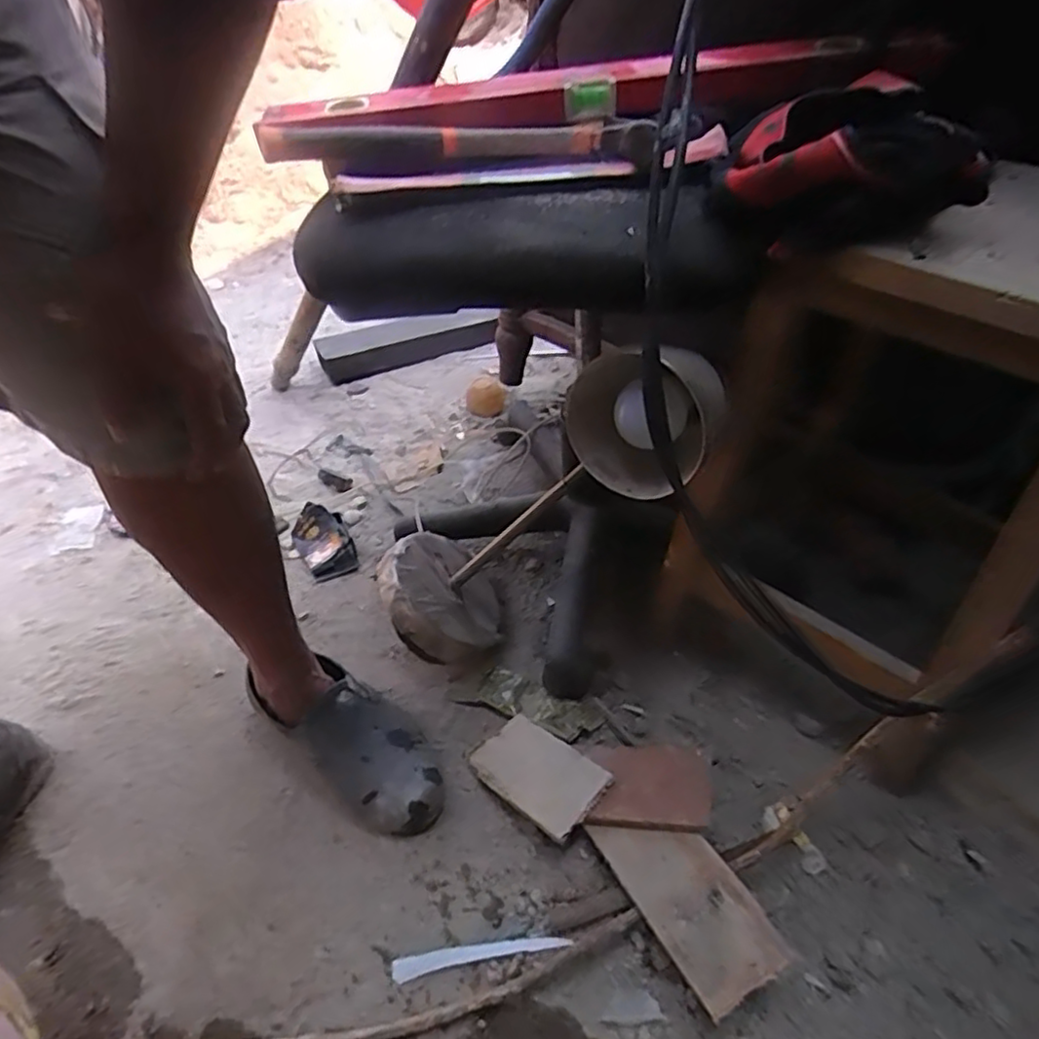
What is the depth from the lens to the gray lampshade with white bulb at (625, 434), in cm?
54.7
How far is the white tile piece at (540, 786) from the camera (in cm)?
66.4
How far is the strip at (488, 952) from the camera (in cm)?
57.2
